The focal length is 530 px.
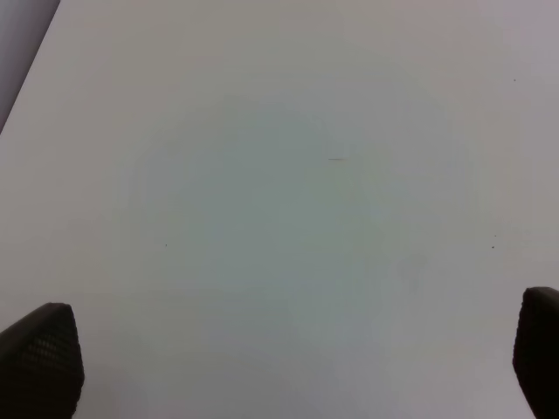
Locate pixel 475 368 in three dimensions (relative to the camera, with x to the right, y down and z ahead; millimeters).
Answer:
(129, 106, 359)

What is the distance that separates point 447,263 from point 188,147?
232 mm

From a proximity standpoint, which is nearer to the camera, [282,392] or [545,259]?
[282,392]

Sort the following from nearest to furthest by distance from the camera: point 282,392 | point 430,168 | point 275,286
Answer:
point 282,392 → point 275,286 → point 430,168

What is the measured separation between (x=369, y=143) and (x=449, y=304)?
0.154 metres

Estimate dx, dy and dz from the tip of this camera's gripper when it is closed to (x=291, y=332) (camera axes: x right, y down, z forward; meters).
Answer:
(0.003, 0.057, 0.250)

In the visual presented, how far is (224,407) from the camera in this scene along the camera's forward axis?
1.126ft

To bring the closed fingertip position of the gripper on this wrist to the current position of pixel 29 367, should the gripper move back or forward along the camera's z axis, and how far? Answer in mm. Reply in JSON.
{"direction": "back", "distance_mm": 20}

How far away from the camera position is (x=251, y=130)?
46.8 centimetres

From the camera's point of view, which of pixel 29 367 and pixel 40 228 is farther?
pixel 40 228

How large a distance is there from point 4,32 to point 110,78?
118 mm

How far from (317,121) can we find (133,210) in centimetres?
17.7

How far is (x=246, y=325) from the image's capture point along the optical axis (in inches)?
14.67

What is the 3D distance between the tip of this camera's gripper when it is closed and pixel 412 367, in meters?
0.264

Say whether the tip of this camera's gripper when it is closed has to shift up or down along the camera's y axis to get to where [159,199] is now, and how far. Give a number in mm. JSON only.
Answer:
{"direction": "up", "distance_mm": 37}

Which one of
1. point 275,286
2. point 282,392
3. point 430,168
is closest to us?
point 282,392

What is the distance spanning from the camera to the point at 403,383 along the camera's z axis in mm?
353

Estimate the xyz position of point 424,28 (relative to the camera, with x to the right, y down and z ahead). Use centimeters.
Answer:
(14.3, -18.4, 54.3)

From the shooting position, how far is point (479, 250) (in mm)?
406

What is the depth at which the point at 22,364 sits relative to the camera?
9.8 cm

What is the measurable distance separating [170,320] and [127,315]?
1.22 inches

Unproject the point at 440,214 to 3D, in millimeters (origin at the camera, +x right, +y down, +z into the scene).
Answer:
(125, 3, 424)

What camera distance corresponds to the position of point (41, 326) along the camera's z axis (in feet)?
0.344

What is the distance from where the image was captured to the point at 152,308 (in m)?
0.378

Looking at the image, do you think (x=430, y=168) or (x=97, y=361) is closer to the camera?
(x=97, y=361)

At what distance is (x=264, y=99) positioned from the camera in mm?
488

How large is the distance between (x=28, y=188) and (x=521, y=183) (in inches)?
15.77
